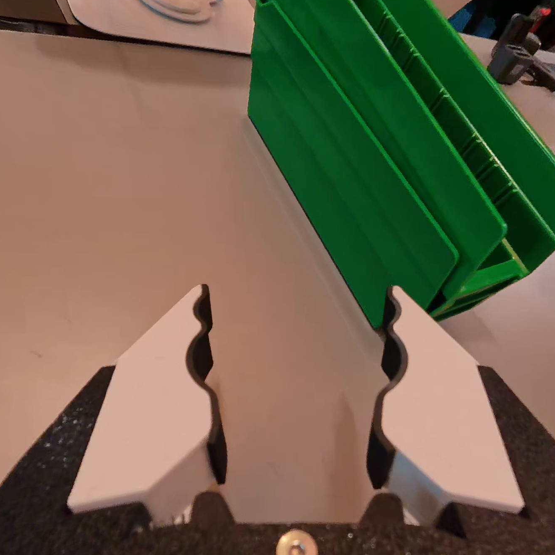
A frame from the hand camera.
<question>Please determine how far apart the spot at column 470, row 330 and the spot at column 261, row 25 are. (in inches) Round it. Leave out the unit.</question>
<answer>12</answer>
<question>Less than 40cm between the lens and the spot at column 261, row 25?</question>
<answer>yes</answer>
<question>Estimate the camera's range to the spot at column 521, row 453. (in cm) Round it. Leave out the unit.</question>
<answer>6</answer>
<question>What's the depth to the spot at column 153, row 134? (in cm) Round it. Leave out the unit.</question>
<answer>32</answer>
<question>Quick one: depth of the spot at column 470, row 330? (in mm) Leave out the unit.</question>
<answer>294</answer>
